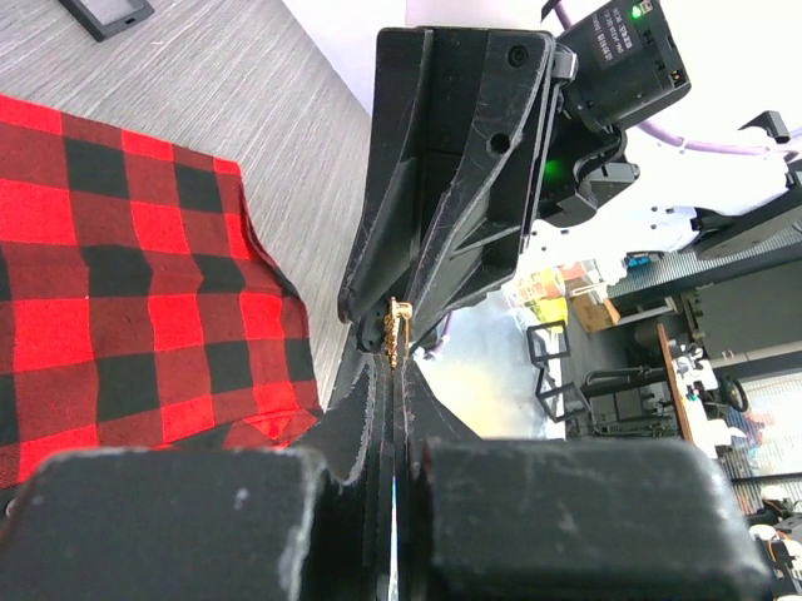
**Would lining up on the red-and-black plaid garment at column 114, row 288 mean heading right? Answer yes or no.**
No.

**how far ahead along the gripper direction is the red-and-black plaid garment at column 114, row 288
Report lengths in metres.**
~0.129 m.

